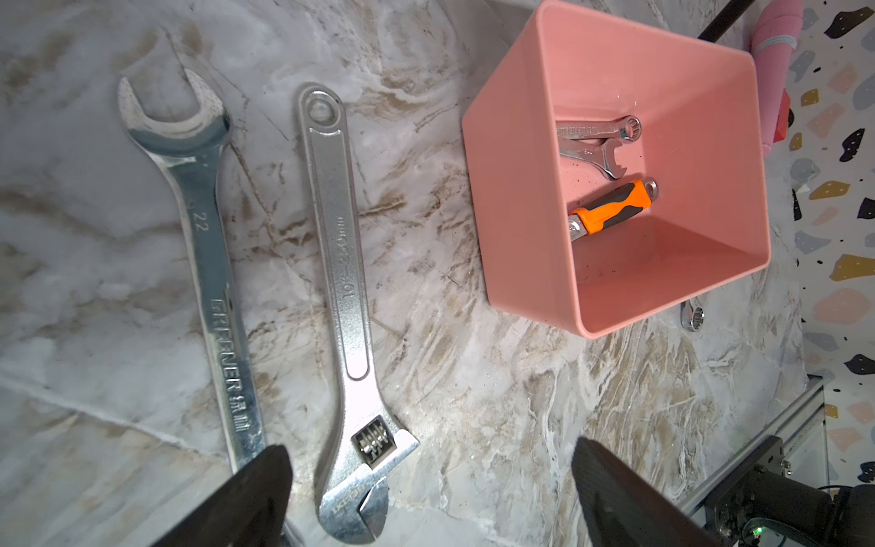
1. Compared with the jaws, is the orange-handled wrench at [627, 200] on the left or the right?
right
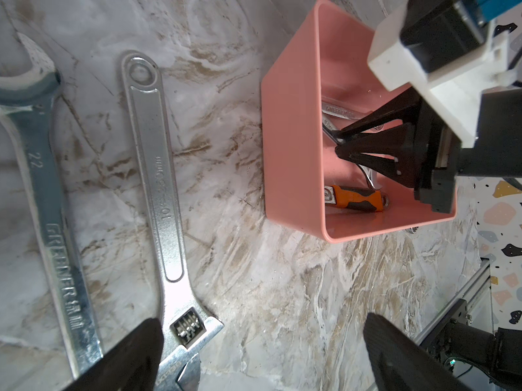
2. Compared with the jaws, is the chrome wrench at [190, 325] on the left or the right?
left
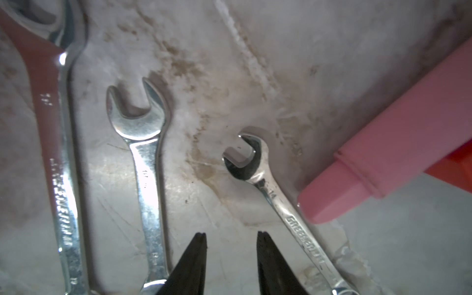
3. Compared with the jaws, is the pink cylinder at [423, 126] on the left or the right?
right
